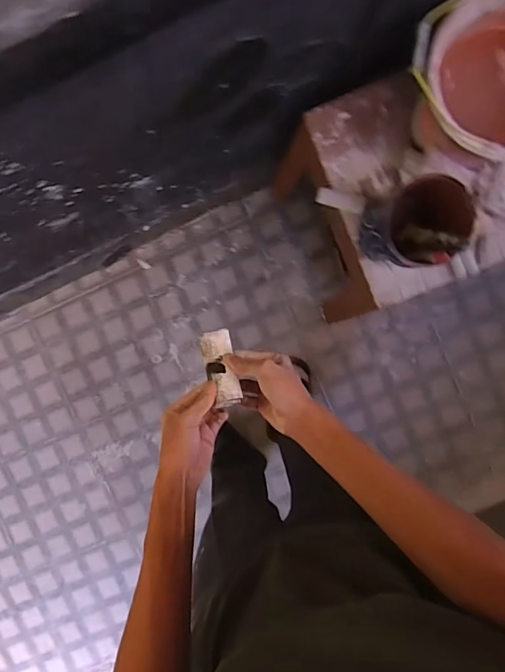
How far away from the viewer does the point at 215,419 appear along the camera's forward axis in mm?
545

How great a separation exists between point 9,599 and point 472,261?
1.766 m

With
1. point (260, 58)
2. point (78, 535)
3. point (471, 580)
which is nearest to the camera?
point (471, 580)

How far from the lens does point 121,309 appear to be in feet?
4.636

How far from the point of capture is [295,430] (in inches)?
19.33

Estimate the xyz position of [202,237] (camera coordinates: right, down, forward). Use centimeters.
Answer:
(-16.8, -31.1, 140.5)

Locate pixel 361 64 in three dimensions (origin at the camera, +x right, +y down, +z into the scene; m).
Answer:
(0.206, -0.527, 0.912)

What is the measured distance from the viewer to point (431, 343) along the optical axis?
1462 mm

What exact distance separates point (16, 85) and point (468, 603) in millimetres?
747

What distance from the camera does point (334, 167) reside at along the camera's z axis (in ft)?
3.237

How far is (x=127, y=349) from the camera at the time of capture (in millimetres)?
1410

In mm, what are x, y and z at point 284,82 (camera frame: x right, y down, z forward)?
(54, -471, 856)

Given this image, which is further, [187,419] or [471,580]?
[187,419]

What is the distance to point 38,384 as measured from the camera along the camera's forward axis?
4.591 ft

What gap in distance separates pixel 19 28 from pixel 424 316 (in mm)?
1295

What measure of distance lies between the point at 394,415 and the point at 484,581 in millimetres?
1165

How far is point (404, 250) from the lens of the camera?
97.9 cm

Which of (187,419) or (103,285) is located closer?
(187,419)

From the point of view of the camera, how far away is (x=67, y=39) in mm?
505

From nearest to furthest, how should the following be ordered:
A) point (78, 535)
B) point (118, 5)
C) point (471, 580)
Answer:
point (471, 580)
point (118, 5)
point (78, 535)

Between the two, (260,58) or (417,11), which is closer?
(260,58)

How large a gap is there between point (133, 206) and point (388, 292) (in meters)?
0.652

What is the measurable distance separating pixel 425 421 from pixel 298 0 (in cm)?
123.2
